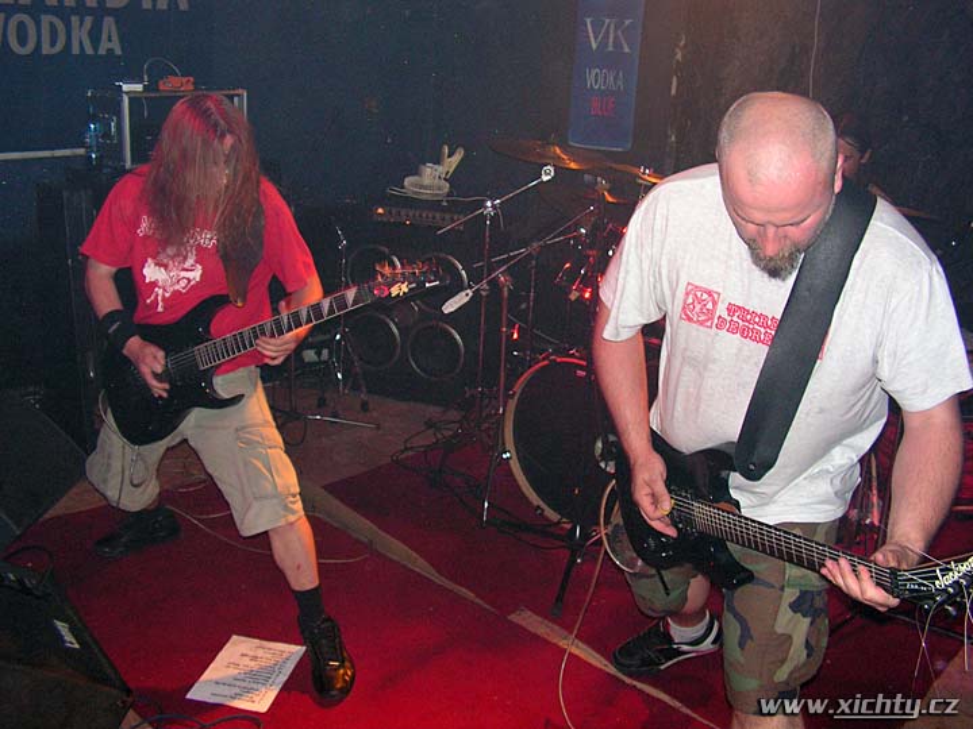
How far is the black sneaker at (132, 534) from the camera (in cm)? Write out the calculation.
Edges: (94, 545), (178, 520)
Real size parallel to the image plane ~ 27.8 cm
Size in the image = sqrt((178 - 94)**2 + (545 - 520)**2) = 88 px
Focal length ~ 1010 px
Depth = focal length * real size / size in the image = 1010 * 27.8 / 88 = 319.1 cm
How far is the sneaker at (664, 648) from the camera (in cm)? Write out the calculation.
Edges: (612, 663), (720, 624)
Real size parallel to the image plane ~ 31.4 cm
Size in the image = sqrt((720 - 612)**2 + (663 - 624)**2) = 115 px
Depth = focal length * real size / size in the image = 1010 * 31.4 / 115 = 275.8 cm
